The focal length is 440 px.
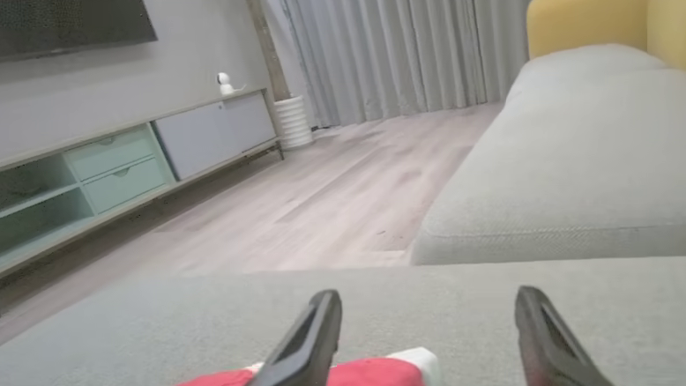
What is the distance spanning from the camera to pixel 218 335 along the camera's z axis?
0.382 m

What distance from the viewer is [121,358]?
0.395 m

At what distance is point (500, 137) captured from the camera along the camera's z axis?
0.880 meters

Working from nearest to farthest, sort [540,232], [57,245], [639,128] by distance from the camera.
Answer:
[540,232] → [639,128] → [57,245]

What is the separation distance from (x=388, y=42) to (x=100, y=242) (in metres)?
2.561

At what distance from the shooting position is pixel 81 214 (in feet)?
6.991

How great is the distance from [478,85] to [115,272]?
2.847 m

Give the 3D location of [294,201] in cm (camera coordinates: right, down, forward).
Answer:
(-22.9, 4.6, 219.5)

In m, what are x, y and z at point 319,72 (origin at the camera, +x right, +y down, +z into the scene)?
(-0.180, -1.033, 4.126)

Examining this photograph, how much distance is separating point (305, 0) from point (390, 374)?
4117mm

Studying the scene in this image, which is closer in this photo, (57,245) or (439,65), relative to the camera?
(57,245)

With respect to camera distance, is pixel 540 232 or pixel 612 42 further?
pixel 612 42

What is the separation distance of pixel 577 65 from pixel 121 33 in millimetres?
2288

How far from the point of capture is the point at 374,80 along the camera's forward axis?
154.37 inches

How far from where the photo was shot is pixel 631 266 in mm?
314

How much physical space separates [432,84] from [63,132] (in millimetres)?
2520

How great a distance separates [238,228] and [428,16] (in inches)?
95.85

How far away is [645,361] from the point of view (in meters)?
0.207

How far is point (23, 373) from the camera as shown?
433 mm

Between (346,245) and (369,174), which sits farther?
(369,174)

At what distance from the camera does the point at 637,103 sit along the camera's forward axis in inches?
32.28

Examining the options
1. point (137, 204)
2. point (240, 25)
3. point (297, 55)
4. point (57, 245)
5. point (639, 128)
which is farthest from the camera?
point (297, 55)

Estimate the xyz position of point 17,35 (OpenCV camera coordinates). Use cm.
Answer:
(-137.6, -65.7, 220.1)
